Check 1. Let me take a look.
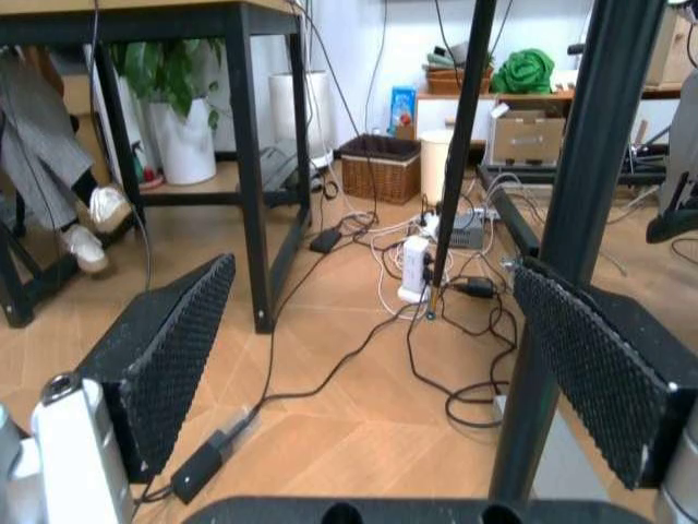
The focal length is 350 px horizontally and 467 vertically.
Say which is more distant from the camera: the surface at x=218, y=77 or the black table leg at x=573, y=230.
The surface at x=218, y=77 is the farther one.
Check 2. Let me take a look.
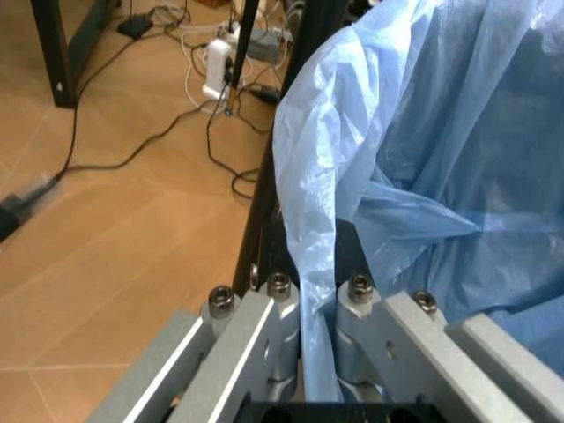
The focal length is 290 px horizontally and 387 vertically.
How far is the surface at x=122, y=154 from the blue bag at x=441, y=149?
0.91 metres or so.
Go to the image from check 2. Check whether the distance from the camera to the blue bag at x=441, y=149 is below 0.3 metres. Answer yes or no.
Yes
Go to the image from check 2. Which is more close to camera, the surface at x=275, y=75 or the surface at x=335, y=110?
The surface at x=335, y=110 is nearer.
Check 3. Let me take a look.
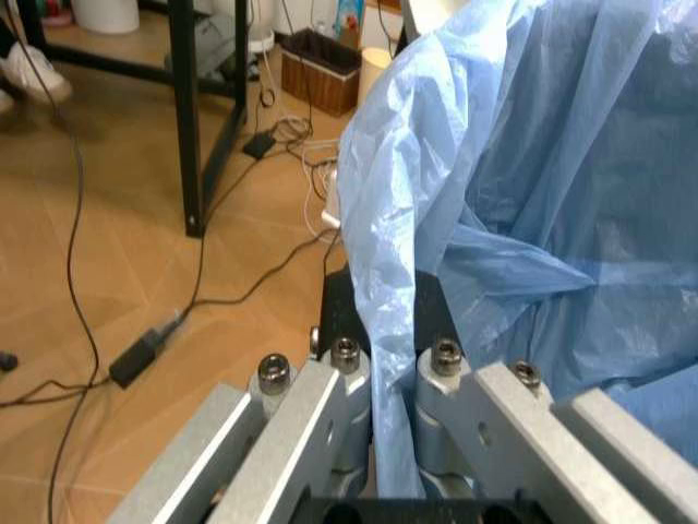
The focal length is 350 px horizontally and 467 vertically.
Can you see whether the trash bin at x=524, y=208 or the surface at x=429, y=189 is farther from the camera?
It's the trash bin at x=524, y=208.
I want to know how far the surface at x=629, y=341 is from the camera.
Looks like 0.17 metres.
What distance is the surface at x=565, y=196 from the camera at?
About 0.17 metres from the camera.
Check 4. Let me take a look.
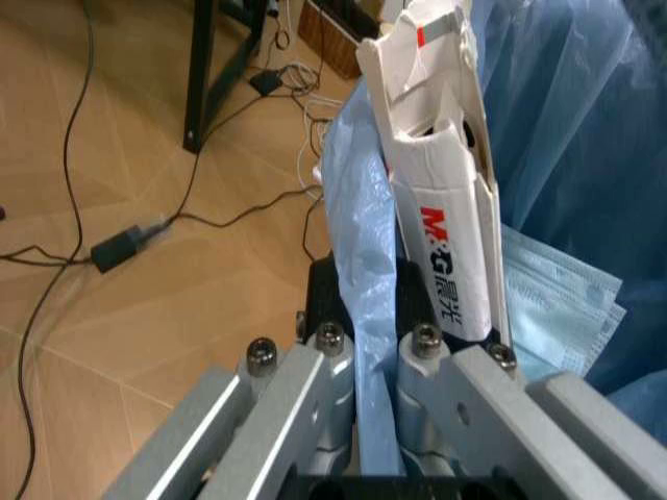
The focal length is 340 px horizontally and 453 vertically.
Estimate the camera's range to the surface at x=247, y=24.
Maybe 1.64 metres.
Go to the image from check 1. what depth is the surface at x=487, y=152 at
It's about 2.09 metres away.
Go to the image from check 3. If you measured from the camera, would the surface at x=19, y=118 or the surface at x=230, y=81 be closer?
Looks like the surface at x=19, y=118.
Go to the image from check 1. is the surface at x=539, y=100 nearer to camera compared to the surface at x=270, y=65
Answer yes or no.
Yes
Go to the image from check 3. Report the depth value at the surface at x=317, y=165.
1.63 metres from the camera.
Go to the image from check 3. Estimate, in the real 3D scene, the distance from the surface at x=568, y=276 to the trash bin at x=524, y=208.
Just about 0.03 metres.
